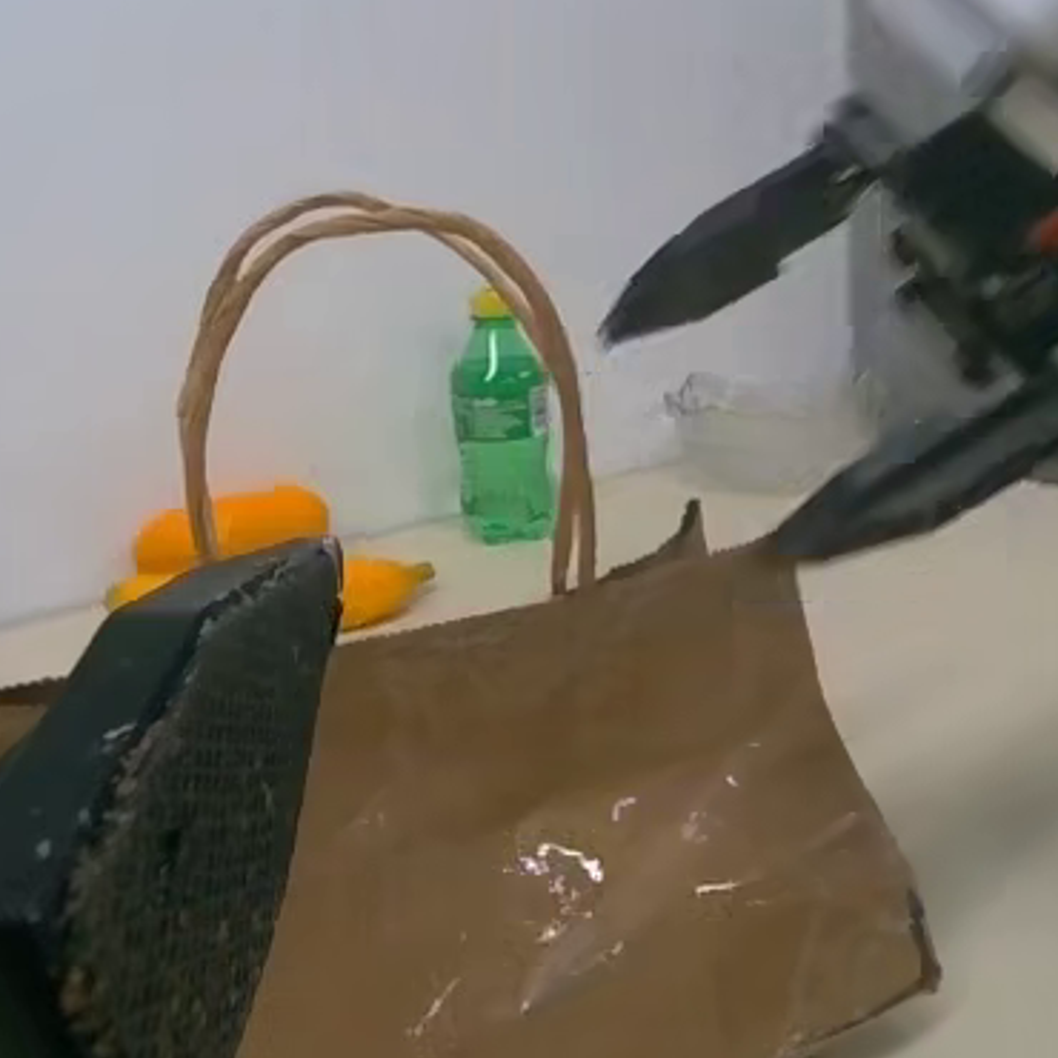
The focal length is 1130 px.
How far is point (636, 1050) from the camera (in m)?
0.26
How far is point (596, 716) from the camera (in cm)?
27.4
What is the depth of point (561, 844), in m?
0.28
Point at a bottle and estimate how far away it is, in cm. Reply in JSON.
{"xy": [498, 378], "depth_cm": 70.1}
